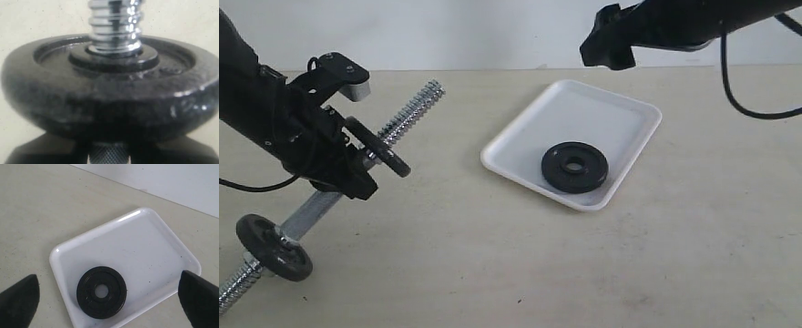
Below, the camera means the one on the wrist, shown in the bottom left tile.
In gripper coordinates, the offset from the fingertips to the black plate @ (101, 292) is 1.1 cm left, 13.9 cm down and 16.8 cm forward.
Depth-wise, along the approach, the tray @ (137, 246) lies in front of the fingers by 25.0 cm.
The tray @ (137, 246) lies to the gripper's right.
